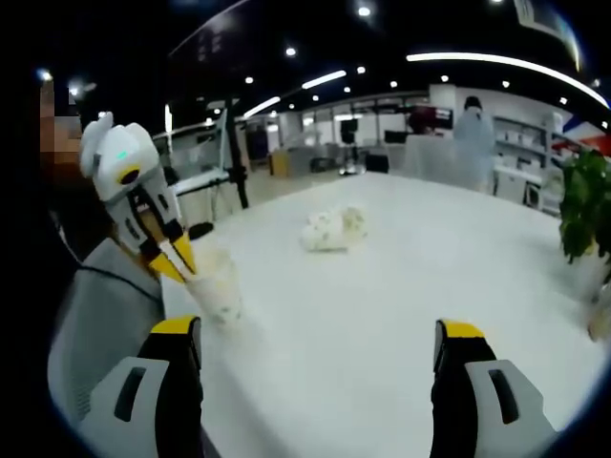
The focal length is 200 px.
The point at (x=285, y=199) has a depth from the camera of 81.2 centimeters.
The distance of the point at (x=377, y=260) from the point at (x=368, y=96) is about 588.4 centimeters.
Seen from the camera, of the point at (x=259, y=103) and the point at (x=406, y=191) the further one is the point at (x=259, y=103).
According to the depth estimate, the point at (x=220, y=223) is 65.3 centimeters from the camera.
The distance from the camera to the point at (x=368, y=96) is 461.0 centimeters.
